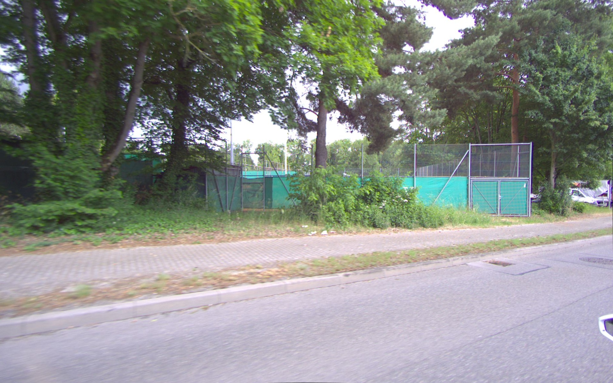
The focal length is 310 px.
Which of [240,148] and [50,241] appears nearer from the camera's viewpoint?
[50,241]

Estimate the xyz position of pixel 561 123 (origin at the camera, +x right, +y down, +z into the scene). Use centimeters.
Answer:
(1394, -374, 1736)

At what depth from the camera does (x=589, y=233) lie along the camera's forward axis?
11.2m

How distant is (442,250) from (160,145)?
1222cm

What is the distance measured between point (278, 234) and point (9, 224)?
5974 mm

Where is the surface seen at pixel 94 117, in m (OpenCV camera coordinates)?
(-5.70, -1.93, 8.35)

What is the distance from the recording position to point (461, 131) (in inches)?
1553

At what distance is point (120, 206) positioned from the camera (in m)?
8.03

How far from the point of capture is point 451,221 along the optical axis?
12671mm

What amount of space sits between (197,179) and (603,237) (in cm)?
1664

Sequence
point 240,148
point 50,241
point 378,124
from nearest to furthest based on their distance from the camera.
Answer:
point 50,241, point 378,124, point 240,148

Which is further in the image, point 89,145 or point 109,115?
point 109,115

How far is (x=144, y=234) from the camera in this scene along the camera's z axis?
301 inches

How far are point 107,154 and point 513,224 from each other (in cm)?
1502

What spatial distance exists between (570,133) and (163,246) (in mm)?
21081

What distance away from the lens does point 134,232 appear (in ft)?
25.2

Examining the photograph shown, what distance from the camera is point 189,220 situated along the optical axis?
9418 mm

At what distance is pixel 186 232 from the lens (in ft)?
26.8

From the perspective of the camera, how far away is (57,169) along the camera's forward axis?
753cm

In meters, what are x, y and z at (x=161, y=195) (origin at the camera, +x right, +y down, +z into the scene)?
(-6.17, 0.09, 13.14)

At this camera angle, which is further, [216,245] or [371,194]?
[371,194]

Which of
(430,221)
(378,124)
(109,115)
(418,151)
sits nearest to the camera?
(109,115)

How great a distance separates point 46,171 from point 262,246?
17.2ft
